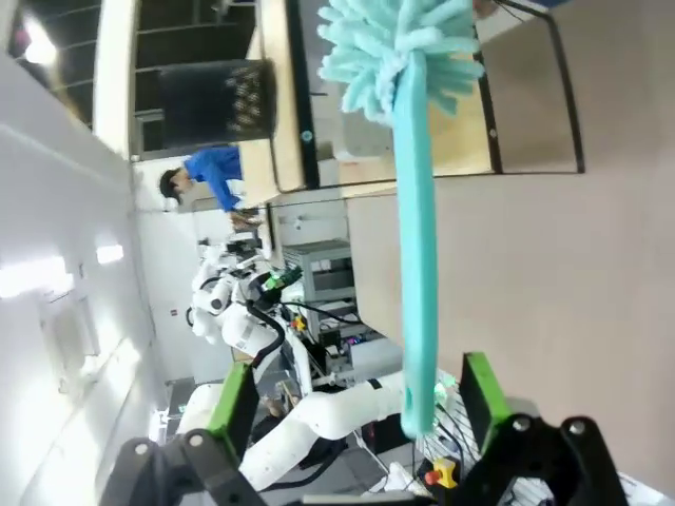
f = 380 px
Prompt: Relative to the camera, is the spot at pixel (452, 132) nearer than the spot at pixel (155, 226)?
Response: yes

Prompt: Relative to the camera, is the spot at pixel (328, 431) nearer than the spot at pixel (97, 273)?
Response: yes

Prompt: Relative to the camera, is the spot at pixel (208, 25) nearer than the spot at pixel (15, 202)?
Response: no

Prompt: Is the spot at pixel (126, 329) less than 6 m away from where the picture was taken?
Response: yes

